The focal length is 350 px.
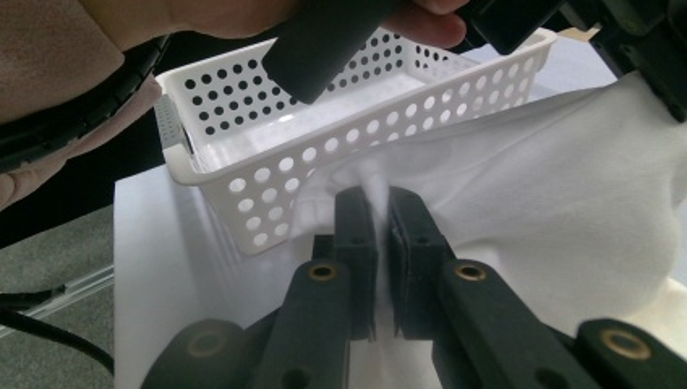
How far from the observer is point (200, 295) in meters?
0.210

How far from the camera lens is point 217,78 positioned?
0.303 m

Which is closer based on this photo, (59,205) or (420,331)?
(420,331)

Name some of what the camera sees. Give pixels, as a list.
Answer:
- white cloth [559, 177]

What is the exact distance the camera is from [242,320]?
0.637 feet

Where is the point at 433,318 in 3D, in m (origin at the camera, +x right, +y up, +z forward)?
(0.020, -0.027, 0.076)

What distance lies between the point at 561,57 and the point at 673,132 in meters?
0.330

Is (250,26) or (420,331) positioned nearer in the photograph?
(420,331)

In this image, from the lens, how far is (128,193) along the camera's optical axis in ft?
0.963

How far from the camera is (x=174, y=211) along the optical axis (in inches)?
10.58

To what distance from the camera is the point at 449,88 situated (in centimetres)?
21.8

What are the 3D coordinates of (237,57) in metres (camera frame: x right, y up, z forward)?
(-0.091, 0.118, 0.303)

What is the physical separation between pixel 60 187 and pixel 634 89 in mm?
1382

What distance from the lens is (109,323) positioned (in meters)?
0.978

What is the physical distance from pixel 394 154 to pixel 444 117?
13.3cm

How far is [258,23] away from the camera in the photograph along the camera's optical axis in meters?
0.115

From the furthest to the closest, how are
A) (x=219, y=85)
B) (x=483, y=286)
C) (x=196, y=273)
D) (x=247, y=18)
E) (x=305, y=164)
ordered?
1. (x=219, y=85)
2. (x=196, y=273)
3. (x=305, y=164)
4. (x=247, y=18)
5. (x=483, y=286)

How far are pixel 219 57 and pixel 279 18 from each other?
0.677 feet
